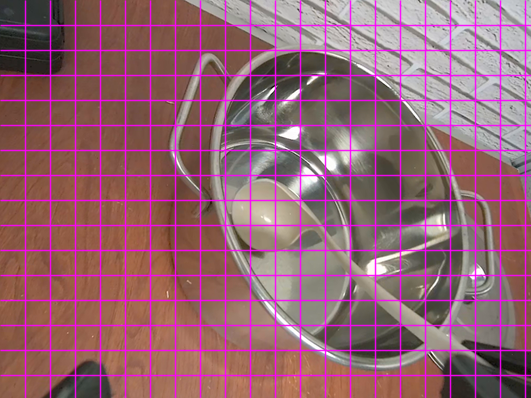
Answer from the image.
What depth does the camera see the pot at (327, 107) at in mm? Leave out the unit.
400
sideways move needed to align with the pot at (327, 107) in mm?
right: 56
